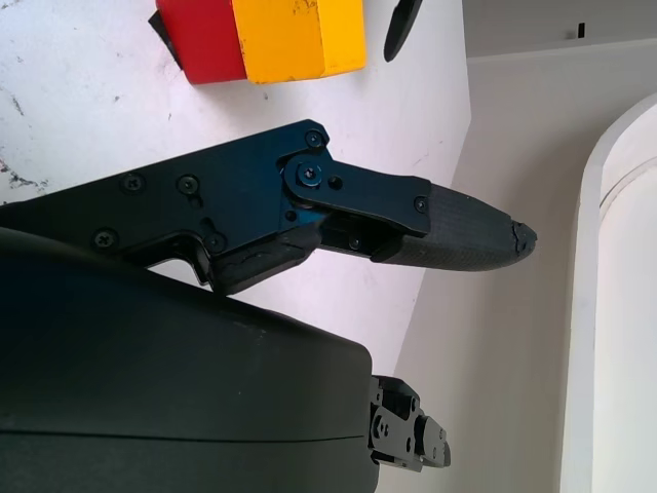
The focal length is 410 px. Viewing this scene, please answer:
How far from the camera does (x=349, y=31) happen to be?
0.665 feet

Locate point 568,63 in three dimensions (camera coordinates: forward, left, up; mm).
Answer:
(1690, -977, 780)

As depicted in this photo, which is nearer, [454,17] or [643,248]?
[454,17]

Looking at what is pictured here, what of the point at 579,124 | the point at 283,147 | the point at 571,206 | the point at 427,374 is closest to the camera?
the point at 283,147

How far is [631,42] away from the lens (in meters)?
1.651

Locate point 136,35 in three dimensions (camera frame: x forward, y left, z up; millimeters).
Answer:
(210, 106, 111)

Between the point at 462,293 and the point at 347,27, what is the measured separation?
3.315 feet

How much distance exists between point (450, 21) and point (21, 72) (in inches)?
30.67

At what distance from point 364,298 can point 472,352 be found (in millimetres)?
573

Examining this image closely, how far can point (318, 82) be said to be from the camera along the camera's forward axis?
0.376 m

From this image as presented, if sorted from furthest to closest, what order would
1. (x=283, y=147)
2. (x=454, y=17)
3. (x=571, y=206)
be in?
1. (x=571, y=206)
2. (x=454, y=17)
3. (x=283, y=147)

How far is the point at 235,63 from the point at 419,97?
0.497m

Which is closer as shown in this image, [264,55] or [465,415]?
[264,55]

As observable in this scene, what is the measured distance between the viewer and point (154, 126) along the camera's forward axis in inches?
8.95

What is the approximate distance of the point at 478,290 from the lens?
3.649 ft

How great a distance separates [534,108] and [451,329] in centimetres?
102.9

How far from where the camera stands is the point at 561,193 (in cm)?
125.6

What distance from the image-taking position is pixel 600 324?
97.5 cm

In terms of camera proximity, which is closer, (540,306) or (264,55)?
(264,55)

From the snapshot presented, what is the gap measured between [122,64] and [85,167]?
0.188 ft

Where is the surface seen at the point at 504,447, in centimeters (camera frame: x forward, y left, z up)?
(85.3, -35.7, -42.5)

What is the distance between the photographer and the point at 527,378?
3.047 feet

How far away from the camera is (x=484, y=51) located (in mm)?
1998
